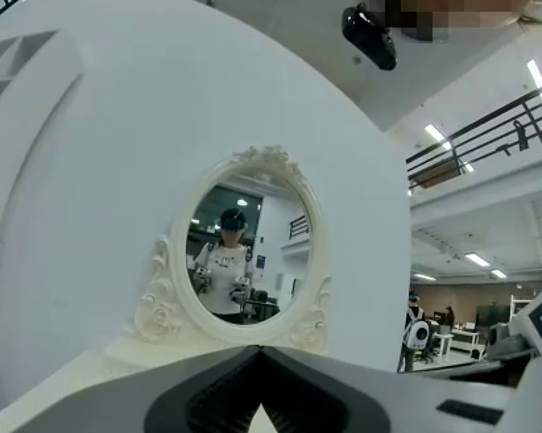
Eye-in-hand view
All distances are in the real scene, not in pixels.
Between the point at (319, 300) and the point at (183, 169), the distance is 68 cm.
The point at (169, 90) appears at a camera distance of 74 cm.
The camera's distance to the point at (141, 349) comes out to 40 cm.
In camera coordinates, the point at (222, 70) has a depth of 85 cm.
